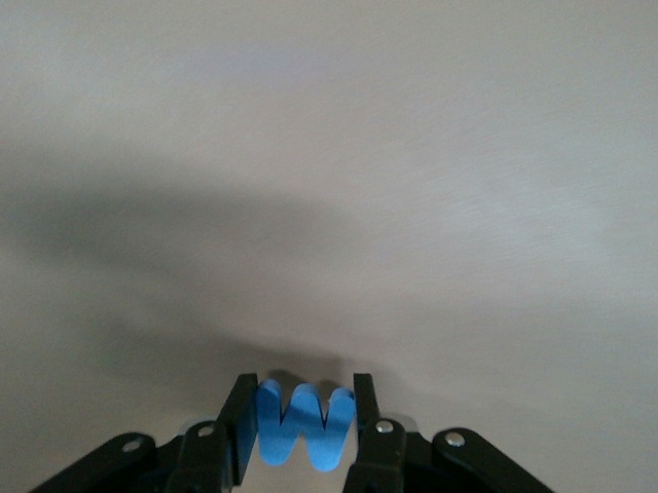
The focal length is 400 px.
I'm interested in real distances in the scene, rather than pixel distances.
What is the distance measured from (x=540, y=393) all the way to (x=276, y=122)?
0.16 metres

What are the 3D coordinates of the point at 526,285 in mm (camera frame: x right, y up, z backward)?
(82, -15, -166)

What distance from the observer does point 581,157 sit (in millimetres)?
161

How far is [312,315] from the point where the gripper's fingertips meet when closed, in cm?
3.2

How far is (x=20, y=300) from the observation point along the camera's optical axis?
0.17 m

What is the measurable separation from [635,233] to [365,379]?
0.13 metres

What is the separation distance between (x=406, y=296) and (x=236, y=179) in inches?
3.35

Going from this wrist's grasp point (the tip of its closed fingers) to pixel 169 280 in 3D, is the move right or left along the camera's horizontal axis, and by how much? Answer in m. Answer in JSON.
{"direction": "left", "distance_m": 0.057}

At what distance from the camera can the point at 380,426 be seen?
0.12m

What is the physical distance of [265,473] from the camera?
174mm

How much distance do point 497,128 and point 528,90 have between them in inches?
0.77

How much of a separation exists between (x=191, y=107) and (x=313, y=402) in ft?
0.41

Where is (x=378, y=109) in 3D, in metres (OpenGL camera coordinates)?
(0.019, 0.056, -0.159)

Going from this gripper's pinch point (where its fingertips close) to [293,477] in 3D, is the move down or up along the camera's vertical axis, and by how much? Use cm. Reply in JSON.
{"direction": "down", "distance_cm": 4.1}

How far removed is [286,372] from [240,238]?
0.06m

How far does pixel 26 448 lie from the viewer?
0.17 metres

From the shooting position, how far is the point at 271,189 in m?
0.16

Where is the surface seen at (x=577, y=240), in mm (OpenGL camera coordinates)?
(102, 3, -164)

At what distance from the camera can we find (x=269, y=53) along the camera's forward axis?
158mm

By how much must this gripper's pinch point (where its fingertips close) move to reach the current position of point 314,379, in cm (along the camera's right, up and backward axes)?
(0.3, 0.4, -0.6)

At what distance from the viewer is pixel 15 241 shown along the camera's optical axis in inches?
6.50

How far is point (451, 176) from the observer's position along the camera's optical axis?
0.531ft
